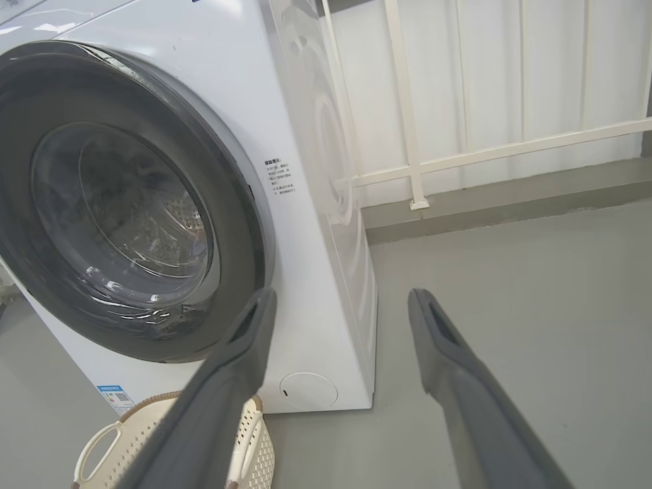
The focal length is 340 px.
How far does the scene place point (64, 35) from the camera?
37.3 cm

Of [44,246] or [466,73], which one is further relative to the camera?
[466,73]

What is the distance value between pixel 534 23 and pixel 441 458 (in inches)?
41.75

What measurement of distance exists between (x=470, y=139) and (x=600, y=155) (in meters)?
0.417

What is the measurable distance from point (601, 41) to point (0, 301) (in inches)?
93.31

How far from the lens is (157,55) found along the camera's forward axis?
1.206 ft

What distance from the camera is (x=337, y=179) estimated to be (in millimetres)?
564

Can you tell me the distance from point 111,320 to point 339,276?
1.226 feet

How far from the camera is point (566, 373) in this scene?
0.535 m

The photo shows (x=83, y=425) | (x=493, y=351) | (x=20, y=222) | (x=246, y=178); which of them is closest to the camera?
(x=246, y=178)

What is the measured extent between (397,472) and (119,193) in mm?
578

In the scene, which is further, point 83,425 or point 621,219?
point 621,219

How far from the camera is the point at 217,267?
0.448 m

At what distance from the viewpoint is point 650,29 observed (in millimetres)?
812

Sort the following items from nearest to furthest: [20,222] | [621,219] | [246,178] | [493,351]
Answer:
[246,178]
[20,222]
[493,351]
[621,219]

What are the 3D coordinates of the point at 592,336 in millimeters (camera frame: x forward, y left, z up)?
(582, -483, -167)

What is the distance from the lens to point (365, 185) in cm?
104.7

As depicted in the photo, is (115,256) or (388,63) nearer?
(115,256)

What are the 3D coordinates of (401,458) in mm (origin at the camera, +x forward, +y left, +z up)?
(495, -113, -323)

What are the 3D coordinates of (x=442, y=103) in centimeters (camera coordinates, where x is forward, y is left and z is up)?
(97.0, -34.6, 41.8)

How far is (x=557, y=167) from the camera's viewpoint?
1025 mm

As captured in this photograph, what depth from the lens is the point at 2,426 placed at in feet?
2.664

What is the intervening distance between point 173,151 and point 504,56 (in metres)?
0.948
